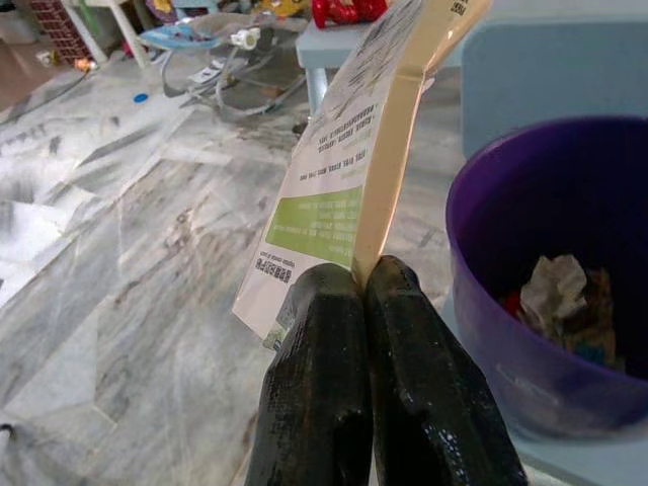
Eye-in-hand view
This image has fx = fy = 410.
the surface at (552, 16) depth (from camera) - 427 millimetres
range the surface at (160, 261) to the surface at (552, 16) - 1080 millimetres
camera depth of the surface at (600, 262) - 467 millimetres
